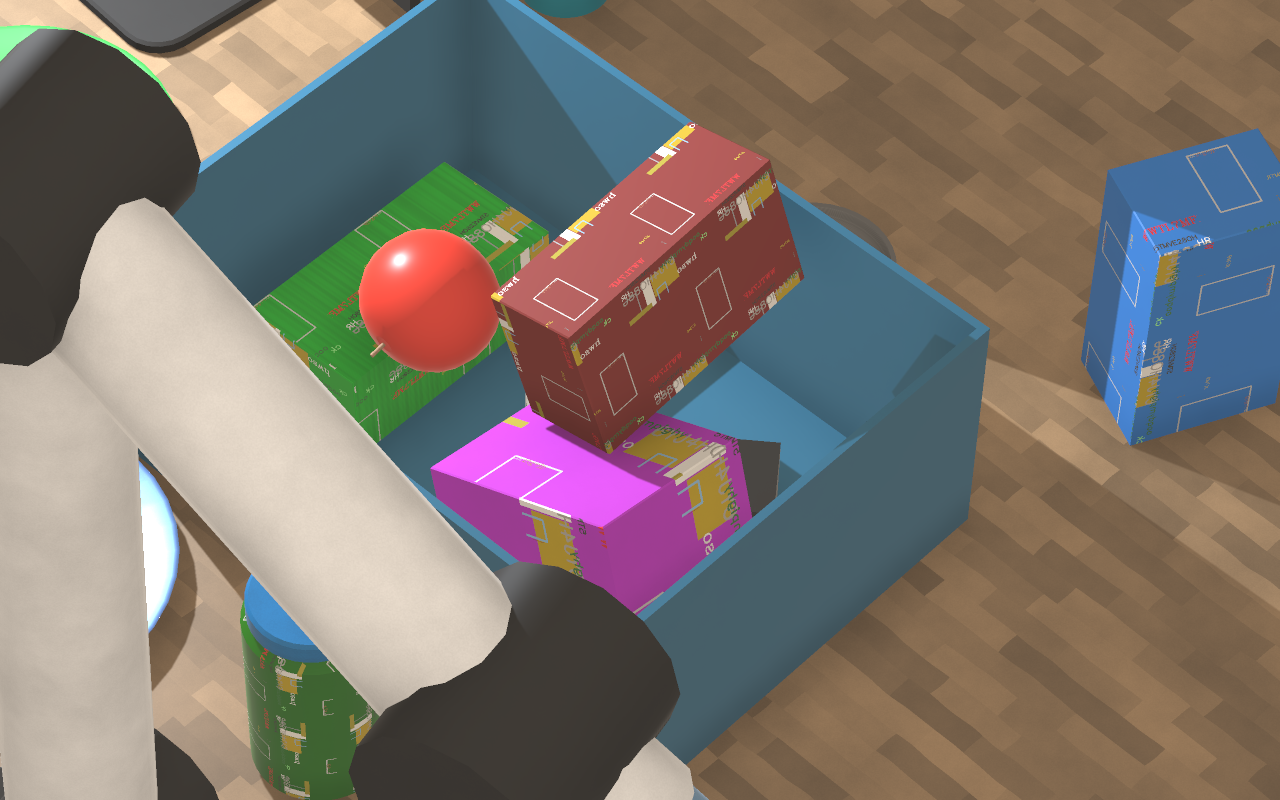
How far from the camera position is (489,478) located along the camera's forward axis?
2518 millimetres

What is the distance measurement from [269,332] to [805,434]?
85.5cm

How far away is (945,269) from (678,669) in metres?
0.42

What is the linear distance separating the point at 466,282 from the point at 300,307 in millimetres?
129

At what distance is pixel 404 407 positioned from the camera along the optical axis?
8.803 ft

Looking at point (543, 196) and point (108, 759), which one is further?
point (543, 196)

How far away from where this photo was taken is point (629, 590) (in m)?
2.48

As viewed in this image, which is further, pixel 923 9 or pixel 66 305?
pixel 923 9

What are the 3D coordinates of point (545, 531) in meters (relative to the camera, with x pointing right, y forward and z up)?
(-0.051, 2.490, -0.071)

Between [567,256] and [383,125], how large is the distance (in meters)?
0.26

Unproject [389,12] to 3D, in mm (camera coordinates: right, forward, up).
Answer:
(-158, 2913, 245)

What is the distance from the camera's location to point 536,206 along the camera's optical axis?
2797 millimetres

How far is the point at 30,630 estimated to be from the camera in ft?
6.80

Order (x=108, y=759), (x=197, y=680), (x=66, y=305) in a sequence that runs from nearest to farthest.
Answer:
(x=66, y=305) < (x=108, y=759) < (x=197, y=680)

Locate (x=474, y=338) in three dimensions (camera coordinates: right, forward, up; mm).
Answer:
(-93, 2597, 35)

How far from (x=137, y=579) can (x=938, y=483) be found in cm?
65.3

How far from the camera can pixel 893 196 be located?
2821 millimetres

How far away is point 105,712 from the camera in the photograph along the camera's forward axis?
6.984ft

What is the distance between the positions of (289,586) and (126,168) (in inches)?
7.15

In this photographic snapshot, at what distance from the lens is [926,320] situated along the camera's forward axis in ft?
8.41

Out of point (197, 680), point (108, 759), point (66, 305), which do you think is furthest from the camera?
point (197, 680)

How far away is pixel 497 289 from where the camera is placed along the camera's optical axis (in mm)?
2608
